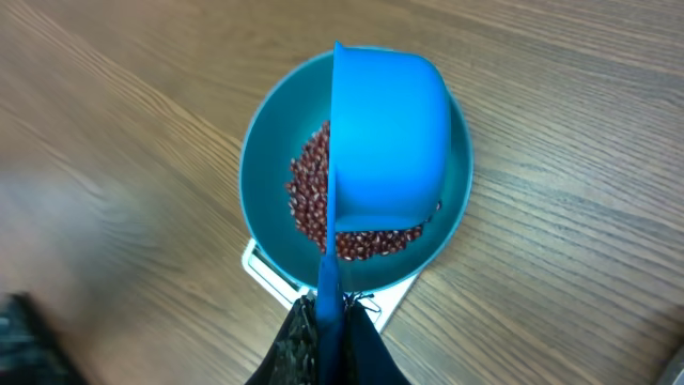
The estimated depth of pixel (280, 196) from the camera is 0.293 m.
Measured point to point, pixel (123, 159) and pixel (418, 170) are 0.471 m apart.
The camera sees pixel (123, 159) at a depth of 0.470 m.
The camera is separated from pixel (408, 106) by 0.129 m.
The 3D distance between pixel (280, 196) and pixel (217, 124) comes to 0.174 m.
Looking through the camera, pixel (93, 170) is about 0.492 m away.
Given pixel (217, 124) and pixel (125, 29), the farther one from the lens is pixel (125, 29).
